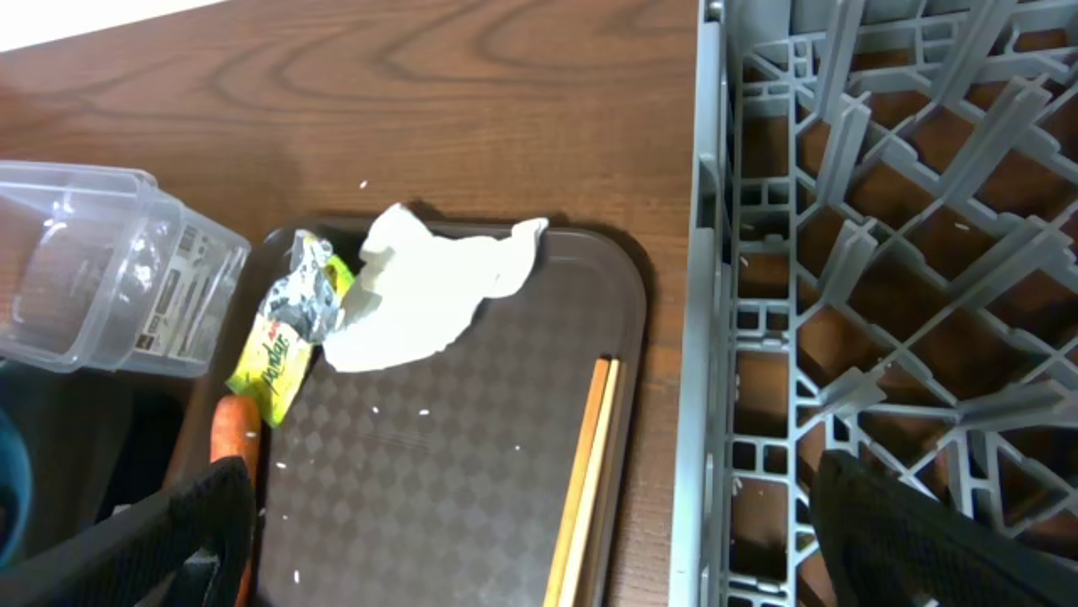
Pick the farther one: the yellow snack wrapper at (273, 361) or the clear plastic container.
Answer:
Probably the clear plastic container.
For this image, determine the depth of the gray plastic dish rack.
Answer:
The depth is 0.226 meters.
